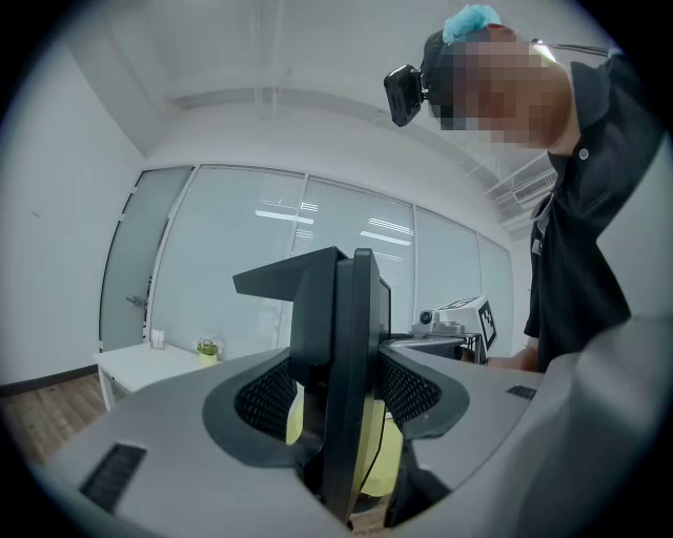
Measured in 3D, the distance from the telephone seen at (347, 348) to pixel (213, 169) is 1.86 m.
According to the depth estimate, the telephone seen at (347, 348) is 0.09 m from the camera.
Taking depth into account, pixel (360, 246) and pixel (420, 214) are 0.80 m apart.
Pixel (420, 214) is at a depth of 1.49 m.
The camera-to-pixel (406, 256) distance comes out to 1.36 m.
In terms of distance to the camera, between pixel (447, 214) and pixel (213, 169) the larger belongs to pixel (447, 214).
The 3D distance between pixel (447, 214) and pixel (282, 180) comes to 1.81 m.
